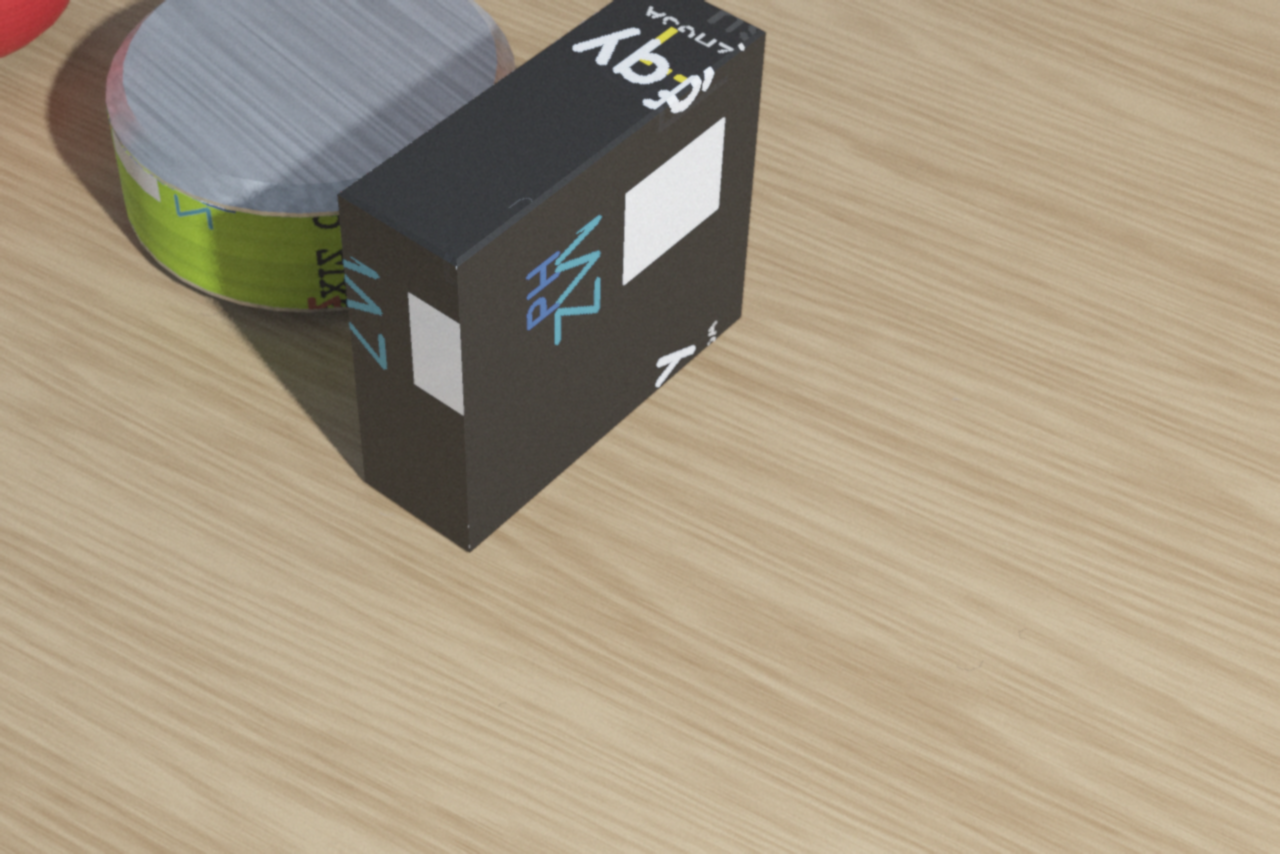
### Give me the difference in range between the can at (280, 128) and the box at (550, 257), the first being farther. Answer in a sentence.
The can at (280, 128) is more remote from the camera than the box at (550, 257) by 6.0 cm.

### Depth reading at point (672, 231)? Tell me briefly.
The distance from the camera to point (672, 231) is 40.9 cm.

### How far does the camera sit from point (424, 425)? Answer in a sentence.
From the viewpoint of this photo, point (424, 425) is 39.1 cm away.

### Compute the depth of point (365, 164) in camera coordinates. Tell me briefly.
The depth at point (365, 164) is 43.0 cm.

### What distance separates point (621, 357) from the camera? Tell me briefly.
Point (621, 357) has a depth from the camera of 41.8 cm.

### Estimate the distance between the camera and point (996, 587). Answer in a sentence.
Relative to the camera, point (996, 587) sits at a depth of 40.7 cm.

### Checking: how far is point (386, 445) from my camera right now? Tell me briefly.
The distance between the lens and point (386, 445) is 40.5 cm.

### Depth of point (139, 410) from the viewer? Tell me briefly.
Point (139, 410) is at a depth of 43.1 cm.

